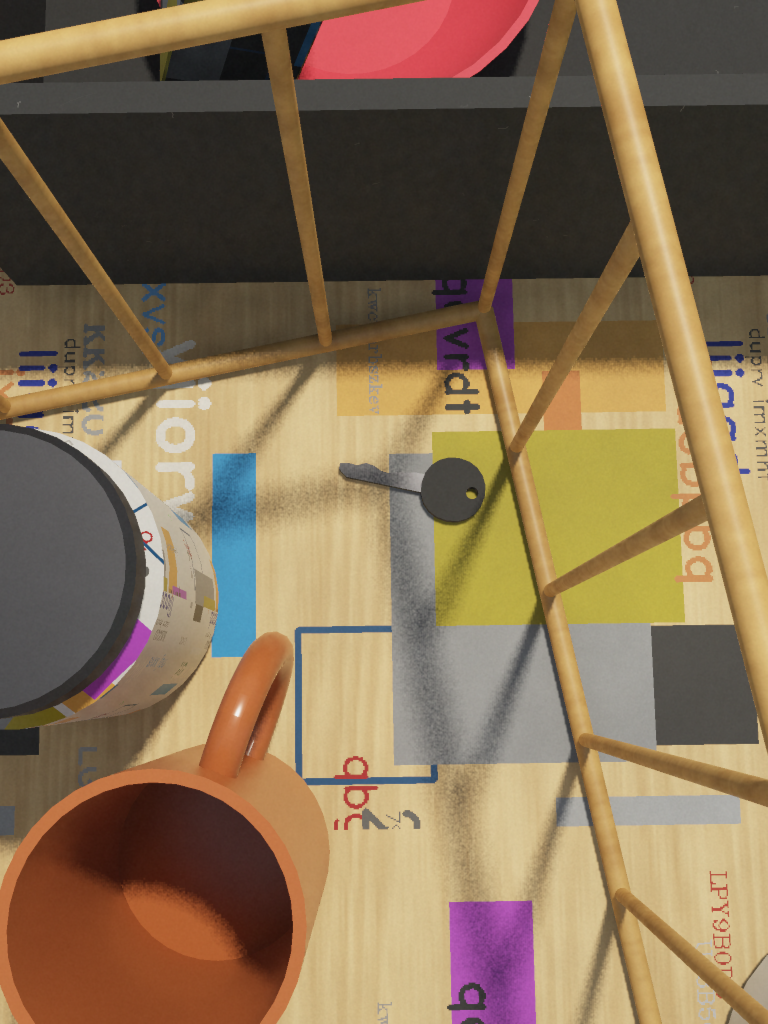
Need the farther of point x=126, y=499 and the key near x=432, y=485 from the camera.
key near x=432, y=485
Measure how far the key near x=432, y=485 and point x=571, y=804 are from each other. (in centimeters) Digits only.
11.2
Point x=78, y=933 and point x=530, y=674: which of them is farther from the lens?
point x=530, y=674
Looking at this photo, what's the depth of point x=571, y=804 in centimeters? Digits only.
37.2
